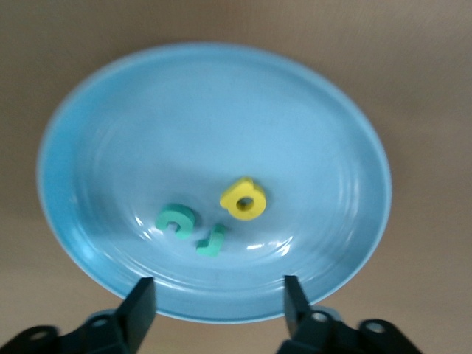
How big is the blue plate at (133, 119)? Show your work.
Real size ≈ 18.9 cm
Opposite edges: (38, 183), (391, 183)
Apparent size = 391 − 38 = 353 px
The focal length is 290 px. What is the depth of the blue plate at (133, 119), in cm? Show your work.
Depth = focal length × real size / apparent size = 290 × 18.9 / 353 = 15.5 cm
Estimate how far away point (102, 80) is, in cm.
12.8
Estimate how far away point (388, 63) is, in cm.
14.4
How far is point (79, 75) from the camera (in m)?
0.149
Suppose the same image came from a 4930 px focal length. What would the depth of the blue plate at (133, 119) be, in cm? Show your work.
Depth = focal length × real size / apparent size = 4930 × 18.9 / 353 = 264.0 cm
